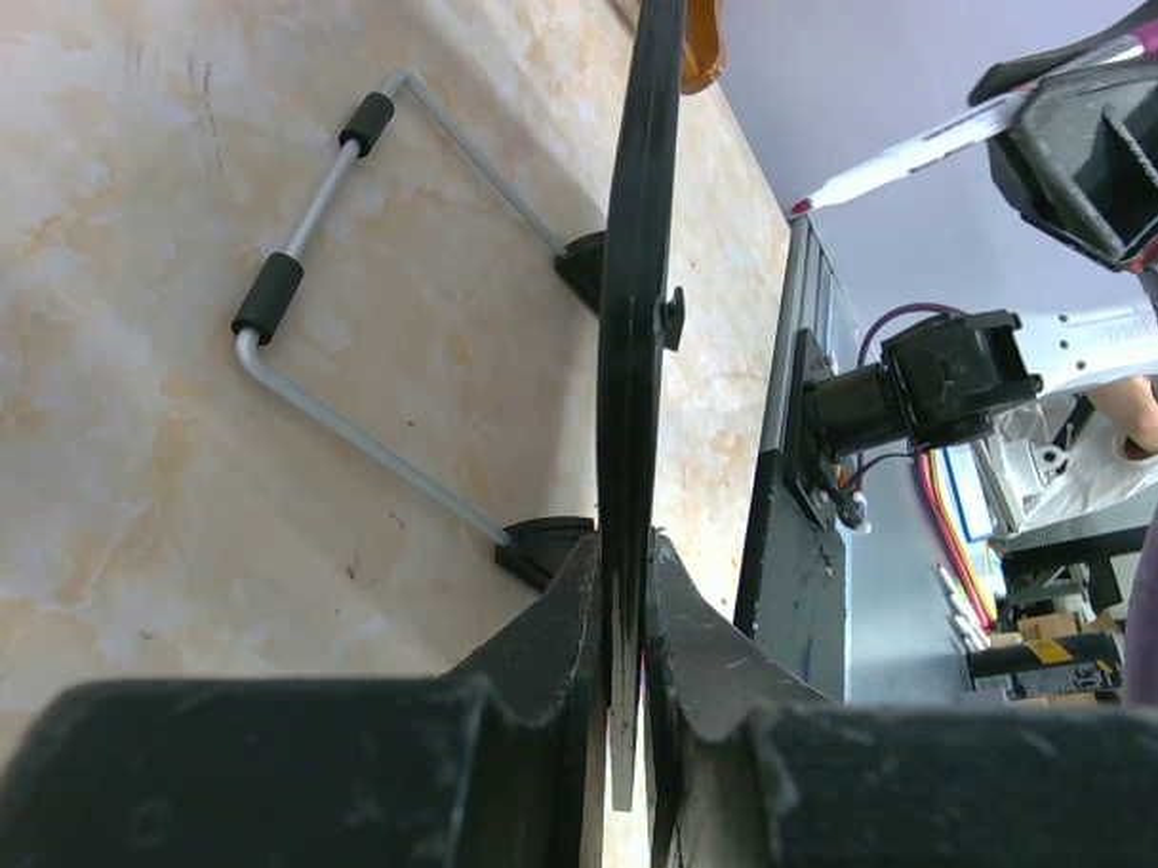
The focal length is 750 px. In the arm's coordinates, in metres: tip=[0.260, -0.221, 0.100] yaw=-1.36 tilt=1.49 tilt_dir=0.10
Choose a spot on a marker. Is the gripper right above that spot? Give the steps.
Marker: at (878, 172)
Spot straight below the gripper: (349, 638)
Error right in the picture: about 0.046 m
Error up in the picture: about 0.122 m
Picture right, in the arm's axes = (cos(yaw), sin(yaw)) = (cos(-1.36), sin(-1.36)) = (0.209, -0.978)
Picture up, in the arm's axes = (-sin(yaw), cos(yaw)) = (0.978, 0.209)
Move = error right * picture right + error up * picture up = 0.046 * (0.209, -0.978) + 0.122 * (0.978, 0.209) = (0.129, -0.019) m
New position = tip + move = (0.260, -0.221) + (0.129, -0.019) = (0.389, -0.240) m
Length of the move = sqrt(0.129^2 + (-0.019)^2) = 0.130 m
Lined up (within 0.02 m)? 0.130 >= 0.02, so no
